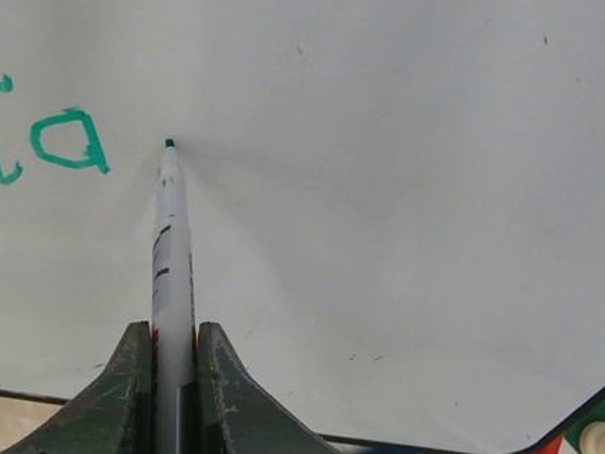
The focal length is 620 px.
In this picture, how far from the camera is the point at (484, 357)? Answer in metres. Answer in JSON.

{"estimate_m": 0.268}

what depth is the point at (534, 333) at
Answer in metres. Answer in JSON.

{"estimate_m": 0.257}

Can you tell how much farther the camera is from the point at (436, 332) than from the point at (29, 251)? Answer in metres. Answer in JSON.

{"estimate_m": 0.044}

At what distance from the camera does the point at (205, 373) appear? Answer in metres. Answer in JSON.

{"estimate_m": 0.100}

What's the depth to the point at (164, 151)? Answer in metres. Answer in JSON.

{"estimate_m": 0.181}

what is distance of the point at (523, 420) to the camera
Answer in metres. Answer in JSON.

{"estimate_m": 0.306}

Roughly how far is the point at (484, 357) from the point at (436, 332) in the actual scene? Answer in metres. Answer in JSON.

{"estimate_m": 0.029}

